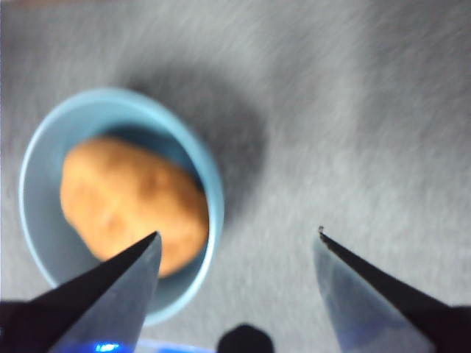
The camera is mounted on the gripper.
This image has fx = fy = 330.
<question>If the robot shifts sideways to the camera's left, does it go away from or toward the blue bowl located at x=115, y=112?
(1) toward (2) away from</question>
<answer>(1)</answer>
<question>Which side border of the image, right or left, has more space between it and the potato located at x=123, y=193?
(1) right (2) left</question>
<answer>(1)</answer>
